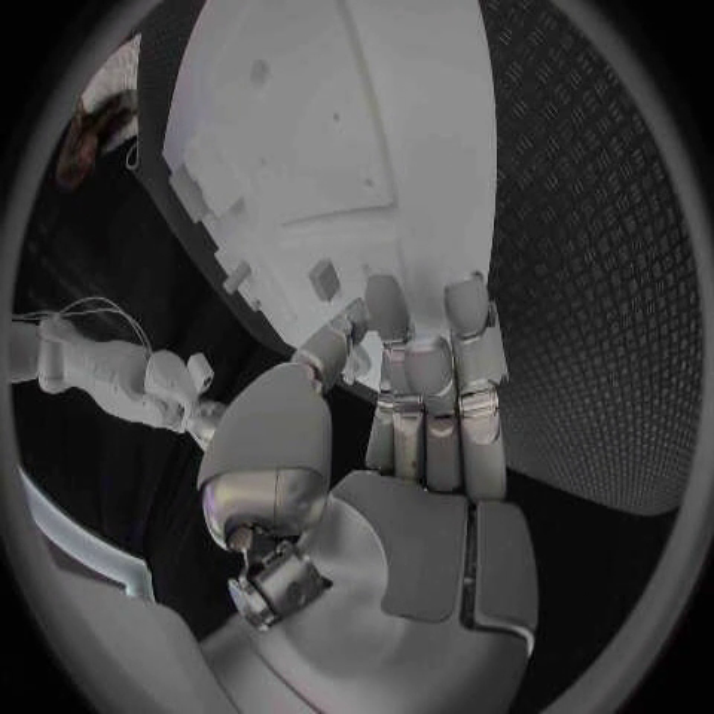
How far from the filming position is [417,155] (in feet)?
0.237

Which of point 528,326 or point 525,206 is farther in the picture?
point 528,326

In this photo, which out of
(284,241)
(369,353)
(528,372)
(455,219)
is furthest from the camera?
(369,353)

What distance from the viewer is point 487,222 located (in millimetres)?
75

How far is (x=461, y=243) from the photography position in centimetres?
9.0

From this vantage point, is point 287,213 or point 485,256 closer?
point 485,256

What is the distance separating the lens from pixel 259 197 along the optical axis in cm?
13.8

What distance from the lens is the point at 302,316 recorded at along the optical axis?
26.5 cm

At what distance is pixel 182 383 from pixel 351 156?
0.368 meters

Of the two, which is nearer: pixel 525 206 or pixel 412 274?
pixel 525 206

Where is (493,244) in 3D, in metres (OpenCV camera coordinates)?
(0.069, -0.047, 0.086)

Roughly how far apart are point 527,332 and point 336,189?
135 mm

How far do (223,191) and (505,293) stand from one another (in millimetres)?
227

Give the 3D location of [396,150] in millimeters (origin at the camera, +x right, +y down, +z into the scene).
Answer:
(17, -77, 75)

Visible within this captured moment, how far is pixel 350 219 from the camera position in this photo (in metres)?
0.117

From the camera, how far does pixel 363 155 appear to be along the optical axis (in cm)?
7.8

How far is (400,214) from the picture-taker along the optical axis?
0.323ft

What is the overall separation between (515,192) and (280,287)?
0.242m

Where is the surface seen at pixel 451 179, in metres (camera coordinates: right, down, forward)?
(0.041, -0.064, 0.072)

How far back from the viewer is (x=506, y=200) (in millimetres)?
67

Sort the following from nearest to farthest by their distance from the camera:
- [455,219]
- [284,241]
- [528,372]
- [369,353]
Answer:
[455,219] → [528,372] → [284,241] → [369,353]

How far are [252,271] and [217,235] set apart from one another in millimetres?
97

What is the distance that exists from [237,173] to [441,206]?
0.168 meters
